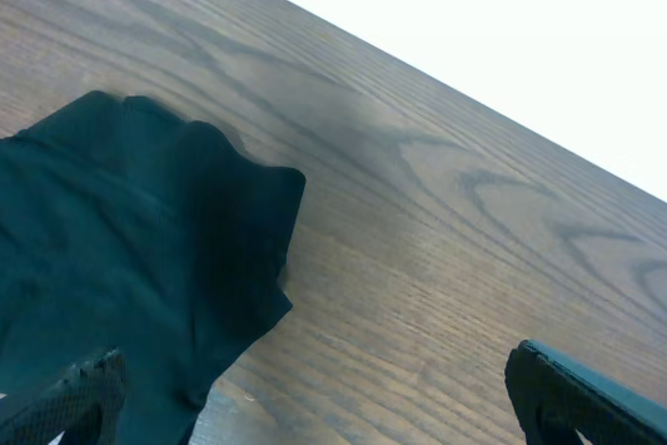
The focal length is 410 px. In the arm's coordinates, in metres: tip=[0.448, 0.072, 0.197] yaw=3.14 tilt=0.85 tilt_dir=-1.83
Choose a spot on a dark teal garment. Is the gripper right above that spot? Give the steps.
Dark teal garment: at (108, 243)
Spot straight below the gripper: (231, 369)
Gap right in the image: about -0.082 m
Gap up in the image: about 0.069 m
Image right, in the arm's axes = (cos(yaw), sin(yaw)) = (cos(3.14), sin(3.14)) = (-1.000, 0.002)
Image up, in the arm's axes = (-sin(yaw), cos(yaw)) = (-0.002, -1.000)
Move = gap right * image right + gap up * image up = -0.082 * (-1.000, 0.002) + 0.069 * (-0.002, -1.000) = (0.082, -0.069) m
New position = tip + move = (0.448, 0.072) + (0.082, -0.069) = (0.530, 0.003) m
Distance to move = sqrt(0.082^2 + (-0.069)^2) = 0.107 m
Lined up (within 0.02 m)? 0.107 >= 0.02, so no
